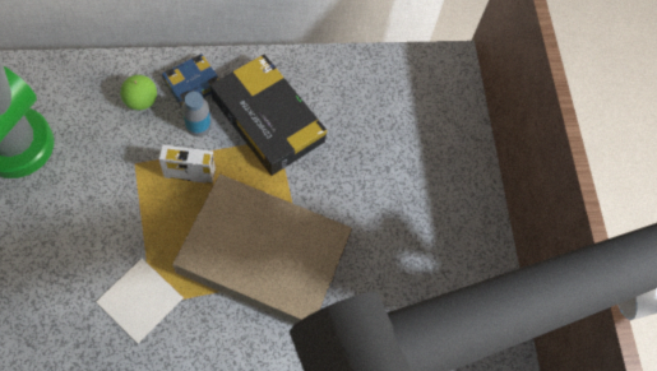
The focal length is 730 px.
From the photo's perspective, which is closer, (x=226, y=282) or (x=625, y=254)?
(x=625, y=254)

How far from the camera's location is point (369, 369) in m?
0.383

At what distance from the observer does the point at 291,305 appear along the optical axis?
1.126 m

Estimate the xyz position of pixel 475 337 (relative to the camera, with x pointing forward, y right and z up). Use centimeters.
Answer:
(42.5, 8.4, -8.7)

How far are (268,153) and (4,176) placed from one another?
1.468ft

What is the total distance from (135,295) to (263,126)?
34.8 centimetres

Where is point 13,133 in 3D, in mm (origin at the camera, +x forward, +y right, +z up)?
(1149, -507, 84)

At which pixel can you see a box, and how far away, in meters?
[263, 250], 1.157 meters

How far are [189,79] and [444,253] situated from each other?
1.782 feet

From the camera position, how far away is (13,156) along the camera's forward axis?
1.201 m

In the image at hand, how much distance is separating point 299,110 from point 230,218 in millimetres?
231

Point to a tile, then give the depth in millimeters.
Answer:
(139,300), 1155 millimeters

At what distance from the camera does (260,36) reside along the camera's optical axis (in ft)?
5.783

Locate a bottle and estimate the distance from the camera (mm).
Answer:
[197,115], 1217 mm

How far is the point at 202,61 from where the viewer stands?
131.2 cm

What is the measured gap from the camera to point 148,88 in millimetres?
1253

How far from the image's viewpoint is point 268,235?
3.833ft

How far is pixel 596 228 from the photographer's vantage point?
0.963 meters
